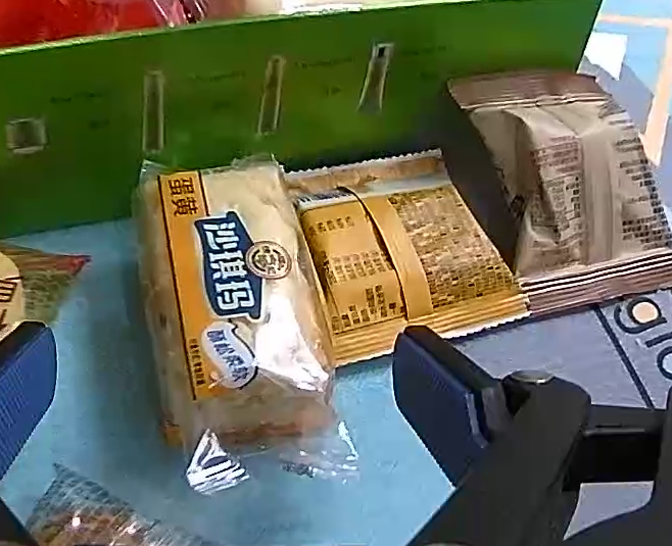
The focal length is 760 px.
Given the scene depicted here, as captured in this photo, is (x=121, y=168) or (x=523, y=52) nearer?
(x=121, y=168)

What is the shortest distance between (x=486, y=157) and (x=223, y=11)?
10.0cm

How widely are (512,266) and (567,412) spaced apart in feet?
0.491

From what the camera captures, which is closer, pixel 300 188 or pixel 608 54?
pixel 300 188

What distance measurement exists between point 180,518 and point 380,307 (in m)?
0.081

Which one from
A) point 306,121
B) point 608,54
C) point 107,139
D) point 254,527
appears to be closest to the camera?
point 254,527

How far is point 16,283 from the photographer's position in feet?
0.619

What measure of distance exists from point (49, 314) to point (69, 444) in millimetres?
38

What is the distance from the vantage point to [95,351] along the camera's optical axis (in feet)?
0.668

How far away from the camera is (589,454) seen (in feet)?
0.323

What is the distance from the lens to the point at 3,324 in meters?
0.179

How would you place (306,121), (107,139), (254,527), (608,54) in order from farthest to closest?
(608,54) > (306,121) > (107,139) > (254,527)

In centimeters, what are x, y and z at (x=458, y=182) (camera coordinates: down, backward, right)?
(-3.1, -26.8, 4.3)

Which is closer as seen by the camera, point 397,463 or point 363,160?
point 397,463

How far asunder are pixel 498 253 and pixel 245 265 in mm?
99

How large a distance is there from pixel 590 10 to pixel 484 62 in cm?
4.8

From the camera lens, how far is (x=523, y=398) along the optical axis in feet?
0.338

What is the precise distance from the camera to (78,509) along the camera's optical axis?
6.47 inches

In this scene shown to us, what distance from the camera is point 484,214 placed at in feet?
0.846

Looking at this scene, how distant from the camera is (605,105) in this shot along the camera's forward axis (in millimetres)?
262

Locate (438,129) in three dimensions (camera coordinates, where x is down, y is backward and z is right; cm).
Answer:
(-5.0, -26.6, 3.7)

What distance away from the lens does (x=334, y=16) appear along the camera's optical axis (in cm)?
21.0

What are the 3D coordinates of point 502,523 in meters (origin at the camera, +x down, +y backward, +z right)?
(0.025, -0.073, 0.017)
